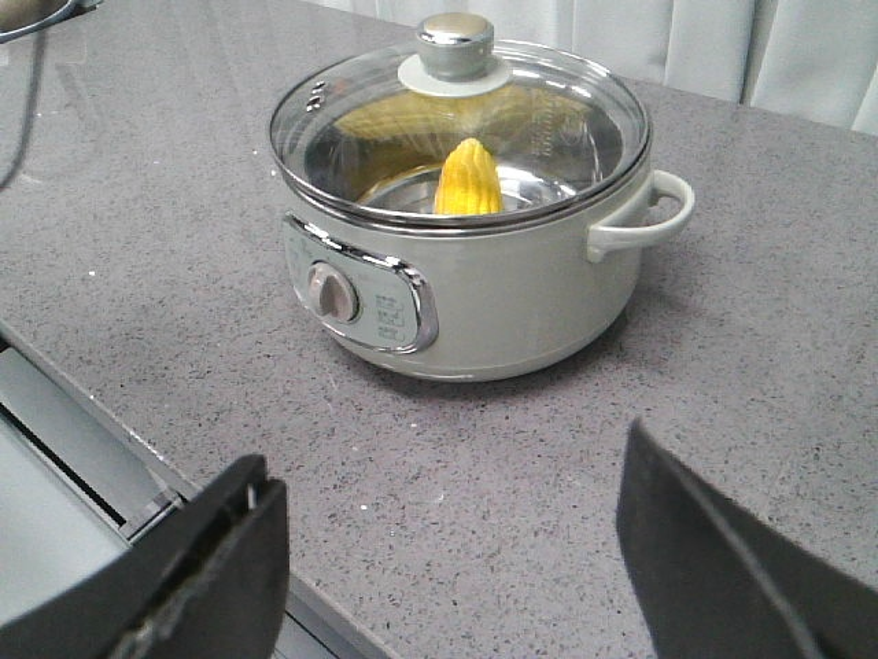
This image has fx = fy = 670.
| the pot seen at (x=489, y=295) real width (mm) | 247 |
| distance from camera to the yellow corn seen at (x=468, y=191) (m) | 0.461 |
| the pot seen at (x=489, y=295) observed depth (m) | 0.376 |
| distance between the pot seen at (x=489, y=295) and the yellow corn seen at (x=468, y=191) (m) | 0.112 |
